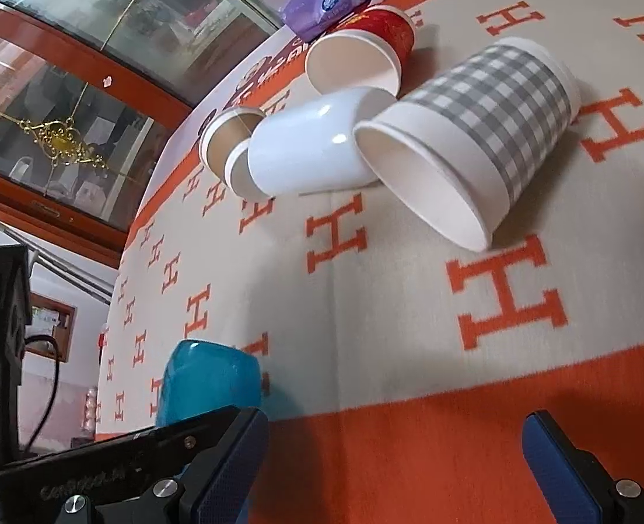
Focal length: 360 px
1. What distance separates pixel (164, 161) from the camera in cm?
Pixel (164, 161) sits about 79.8 cm away.
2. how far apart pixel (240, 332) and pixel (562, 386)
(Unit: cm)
Roughly 22.1 cm.
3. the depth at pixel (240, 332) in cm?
Pixel (240, 332) sits about 26.6 cm away.
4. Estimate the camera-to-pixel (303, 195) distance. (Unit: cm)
Roughly 27.7 cm from the viewpoint.
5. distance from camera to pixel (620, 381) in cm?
Pixel (620, 381) sits about 9.1 cm away.
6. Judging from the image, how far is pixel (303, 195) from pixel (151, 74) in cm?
Roughly 80.7 cm in a straight line.
